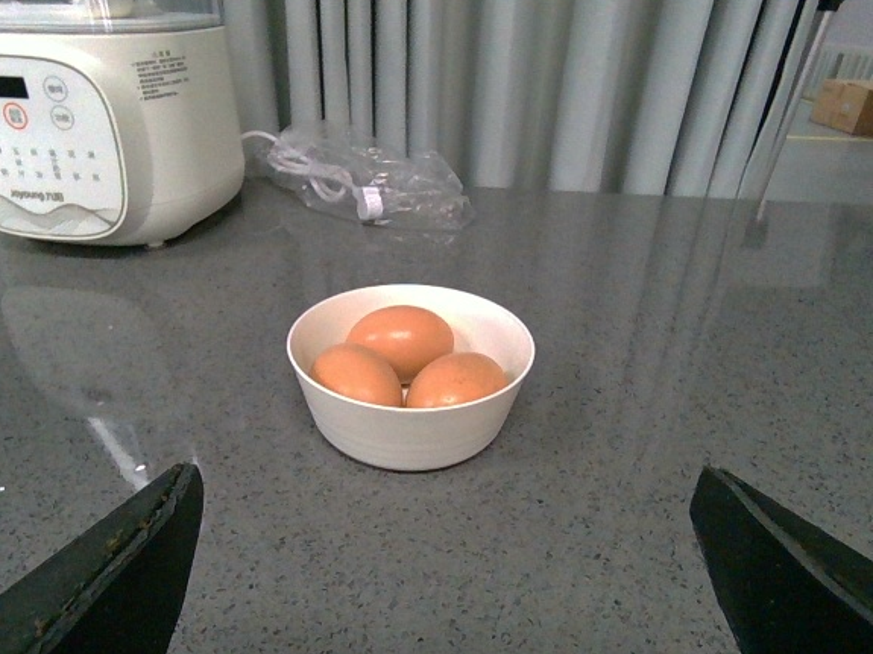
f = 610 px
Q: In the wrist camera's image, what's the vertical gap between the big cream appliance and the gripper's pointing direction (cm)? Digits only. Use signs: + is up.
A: 1.3
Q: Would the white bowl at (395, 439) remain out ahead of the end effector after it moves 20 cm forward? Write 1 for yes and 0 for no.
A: 0
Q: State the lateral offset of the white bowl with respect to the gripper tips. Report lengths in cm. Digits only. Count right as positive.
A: -0.5
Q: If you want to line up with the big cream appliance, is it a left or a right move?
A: left
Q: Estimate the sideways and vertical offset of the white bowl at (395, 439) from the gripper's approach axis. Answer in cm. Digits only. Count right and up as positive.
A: (-0.5, -9.1)
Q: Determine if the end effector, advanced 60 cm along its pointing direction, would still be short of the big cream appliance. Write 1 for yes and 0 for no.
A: 0
